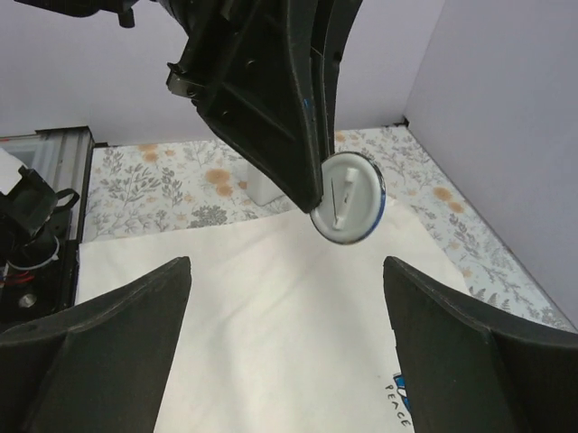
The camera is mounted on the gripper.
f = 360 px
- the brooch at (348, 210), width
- About 3.0 cm, judging by the image.
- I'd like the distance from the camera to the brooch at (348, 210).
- It's 16.9 cm away.
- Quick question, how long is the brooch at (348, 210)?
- Roughly 4.4 cm at its longest.
